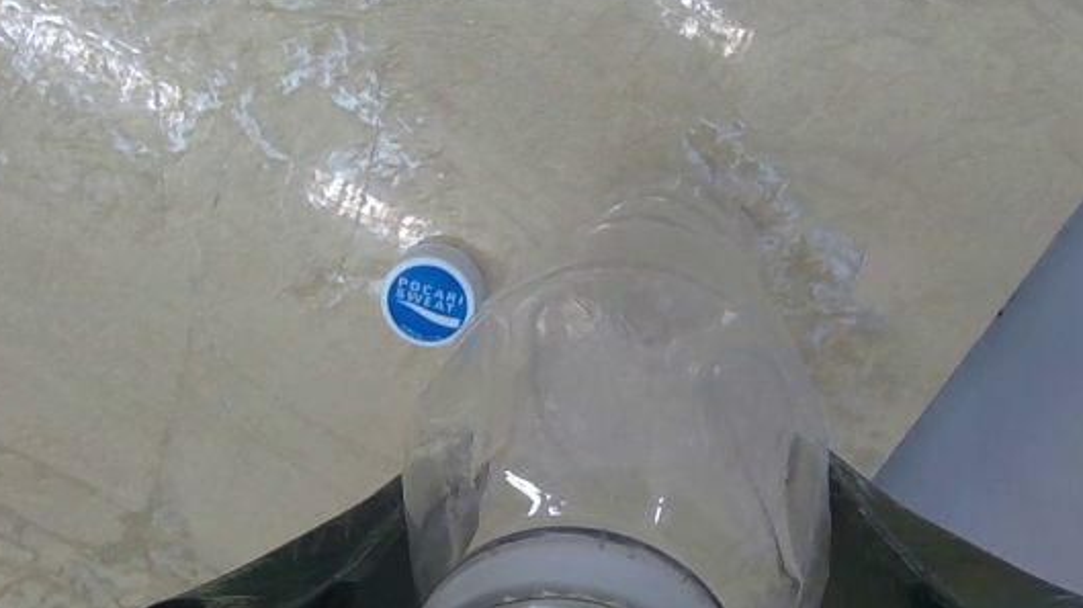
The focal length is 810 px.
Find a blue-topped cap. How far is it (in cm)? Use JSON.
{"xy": [432, 291], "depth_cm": 24.6}
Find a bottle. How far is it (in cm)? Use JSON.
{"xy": [615, 475], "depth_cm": 11.6}
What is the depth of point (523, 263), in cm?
26.0
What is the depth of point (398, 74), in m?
0.237
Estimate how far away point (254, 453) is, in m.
0.281
